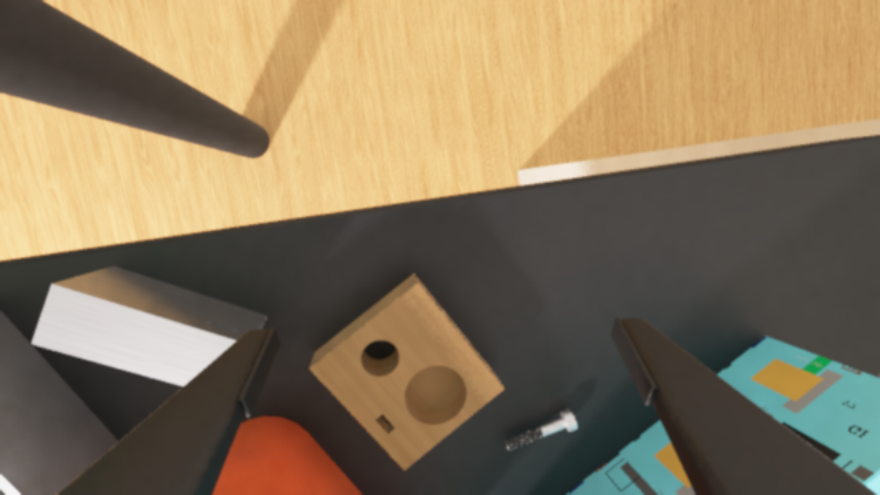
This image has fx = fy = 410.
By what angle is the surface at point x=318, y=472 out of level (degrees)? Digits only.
90
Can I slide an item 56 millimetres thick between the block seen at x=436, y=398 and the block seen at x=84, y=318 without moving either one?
No
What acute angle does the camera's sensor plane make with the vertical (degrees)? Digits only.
78
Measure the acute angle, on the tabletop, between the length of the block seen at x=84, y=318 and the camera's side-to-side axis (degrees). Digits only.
22
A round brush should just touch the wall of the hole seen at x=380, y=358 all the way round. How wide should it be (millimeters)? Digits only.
19
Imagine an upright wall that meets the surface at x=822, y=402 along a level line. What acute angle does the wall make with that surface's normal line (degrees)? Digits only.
90
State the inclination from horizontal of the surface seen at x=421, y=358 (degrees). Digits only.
0
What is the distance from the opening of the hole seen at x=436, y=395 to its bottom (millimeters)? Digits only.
13
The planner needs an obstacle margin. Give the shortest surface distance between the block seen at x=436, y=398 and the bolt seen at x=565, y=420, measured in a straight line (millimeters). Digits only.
35
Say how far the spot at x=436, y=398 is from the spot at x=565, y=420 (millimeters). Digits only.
78
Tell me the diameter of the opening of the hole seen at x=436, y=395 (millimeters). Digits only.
32
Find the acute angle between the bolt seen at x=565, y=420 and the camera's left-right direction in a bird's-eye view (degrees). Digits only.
18
